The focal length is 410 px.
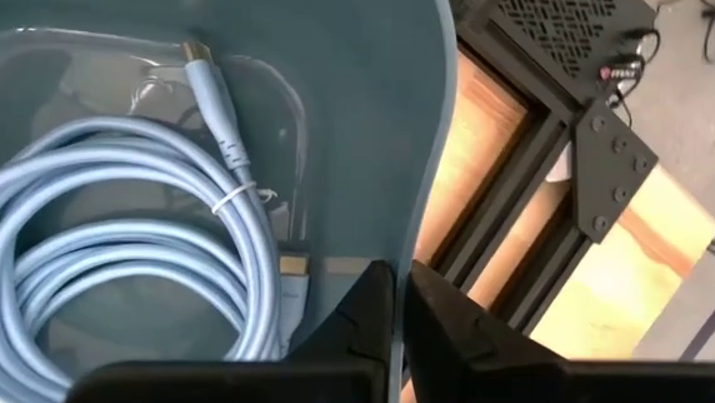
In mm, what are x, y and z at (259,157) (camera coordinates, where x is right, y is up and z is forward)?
(-48, 22, 198)

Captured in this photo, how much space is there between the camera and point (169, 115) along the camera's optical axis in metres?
0.187

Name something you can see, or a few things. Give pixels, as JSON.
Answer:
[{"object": "pale blue cable", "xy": [114, 247]}]

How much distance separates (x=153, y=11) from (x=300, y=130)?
8.1 cm

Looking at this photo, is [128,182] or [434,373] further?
[128,182]

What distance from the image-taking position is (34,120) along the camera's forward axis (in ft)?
0.577

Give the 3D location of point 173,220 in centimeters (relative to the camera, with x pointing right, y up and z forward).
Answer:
(-8.7, -0.9, 19.0)

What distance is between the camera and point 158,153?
6.70 inches

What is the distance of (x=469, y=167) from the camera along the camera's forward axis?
0.926 feet

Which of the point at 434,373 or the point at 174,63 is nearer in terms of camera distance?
the point at 434,373

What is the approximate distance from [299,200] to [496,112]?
0.159m

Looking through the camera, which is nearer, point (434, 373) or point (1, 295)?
point (434, 373)

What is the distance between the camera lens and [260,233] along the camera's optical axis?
6.90 inches

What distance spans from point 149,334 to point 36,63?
0.133m

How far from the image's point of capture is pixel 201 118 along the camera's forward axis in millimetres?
188

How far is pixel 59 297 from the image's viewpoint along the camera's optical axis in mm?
176

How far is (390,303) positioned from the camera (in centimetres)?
8.0

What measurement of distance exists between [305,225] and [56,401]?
128 millimetres
